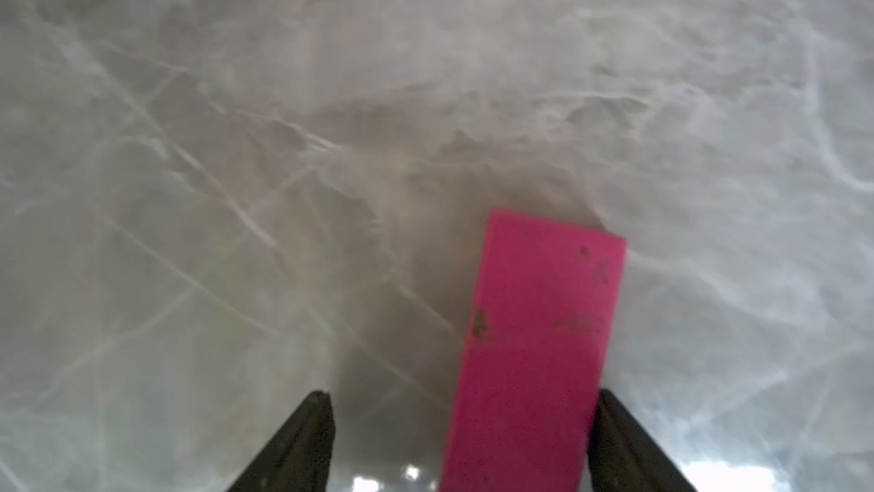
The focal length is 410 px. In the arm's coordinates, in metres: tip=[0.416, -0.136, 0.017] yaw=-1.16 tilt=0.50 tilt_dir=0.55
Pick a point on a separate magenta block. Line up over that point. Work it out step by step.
Separate magenta block: pixel (534, 369)
Going straight down, the gripper lands at: (456, 417)
Error right in the picture ≈ 0.017 m
Error up in the picture ≈ 0.014 m
Picture right, in the arm's axes = (cos(yaw), sin(yaw)) = (cos(-1.16), sin(-1.16)) = (0.399, -0.917)
Picture up, in the arm's axes = (-sin(yaw), cos(yaw)) = (0.917, 0.399)
Move = error right × picture right + error up × picture up = 0.017 × (0.399, -0.917) + 0.014 × (0.917, 0.399) = (0.020, -0.010) m
Target = tip + move = (0.416, -0.136) + (0.020, -0.010) = (0.436, -0.146) m
Distance to move = √(0.020² + (-0.010)²) = 0.022 m
Lined up already (within 0.02 m)? 0.022 ≥ 0.02, so no
